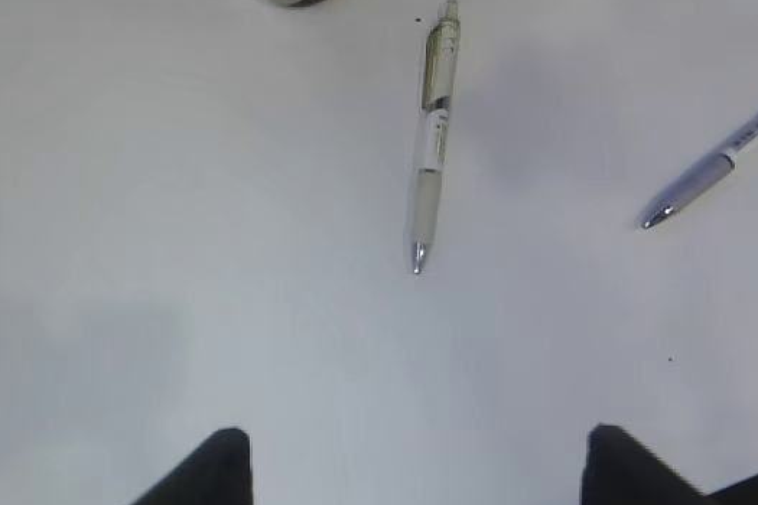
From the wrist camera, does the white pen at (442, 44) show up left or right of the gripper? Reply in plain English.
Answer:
It's right for the white pen at (442, 44).
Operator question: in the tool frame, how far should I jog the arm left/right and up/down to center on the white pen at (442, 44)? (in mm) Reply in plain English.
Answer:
It's 16 millimeters to the right and 60 millimeters up.
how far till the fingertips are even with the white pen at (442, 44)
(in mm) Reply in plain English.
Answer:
The white pen at (442, 44): 298 millimeters.
